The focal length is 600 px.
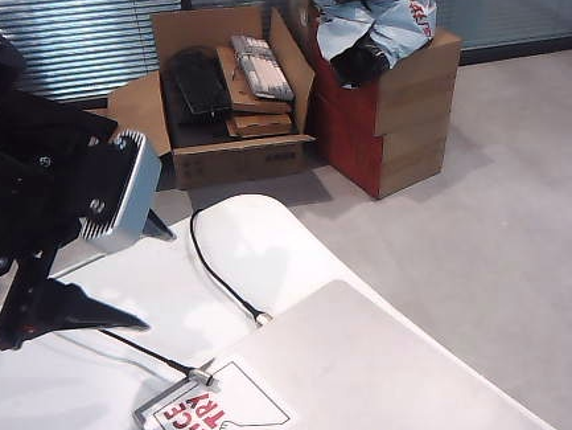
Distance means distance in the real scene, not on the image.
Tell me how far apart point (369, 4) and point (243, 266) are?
1.131 metres

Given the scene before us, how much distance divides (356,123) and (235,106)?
0.386 metres

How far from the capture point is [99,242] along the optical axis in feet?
1.119

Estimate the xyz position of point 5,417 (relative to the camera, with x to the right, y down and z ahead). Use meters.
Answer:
(-0.227, 0.165, 0.507)

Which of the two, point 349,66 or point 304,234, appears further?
point 349,66

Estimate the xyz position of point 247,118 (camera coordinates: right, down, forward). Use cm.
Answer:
(-11.7, -29.9, 189.3)

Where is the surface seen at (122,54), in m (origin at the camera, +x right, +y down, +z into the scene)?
(-0.587, -0.575, 2.259)

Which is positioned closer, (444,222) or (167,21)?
(444,222)

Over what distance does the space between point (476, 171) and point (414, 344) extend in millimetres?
1564

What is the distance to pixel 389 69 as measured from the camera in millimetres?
1562

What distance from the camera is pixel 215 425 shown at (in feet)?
1.537

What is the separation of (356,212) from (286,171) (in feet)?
0.927

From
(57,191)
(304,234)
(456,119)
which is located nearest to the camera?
(57,191)

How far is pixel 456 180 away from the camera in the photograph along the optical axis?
1.932 m

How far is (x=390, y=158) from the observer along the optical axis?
1793 mm

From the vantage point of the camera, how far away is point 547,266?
5.228 ft

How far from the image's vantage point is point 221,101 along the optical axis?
6.321 ft

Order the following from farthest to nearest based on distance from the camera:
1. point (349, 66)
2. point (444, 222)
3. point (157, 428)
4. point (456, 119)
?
point (456, 119), point (444, 222), point (349, 66), point (157, 428)

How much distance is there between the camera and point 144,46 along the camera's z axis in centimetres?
226.4

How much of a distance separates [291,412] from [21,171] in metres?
0.262

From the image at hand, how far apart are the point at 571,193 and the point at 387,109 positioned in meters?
0.686

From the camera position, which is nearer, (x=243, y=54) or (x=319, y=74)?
(x=319, y=74)

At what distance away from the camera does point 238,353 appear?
0.522 meters
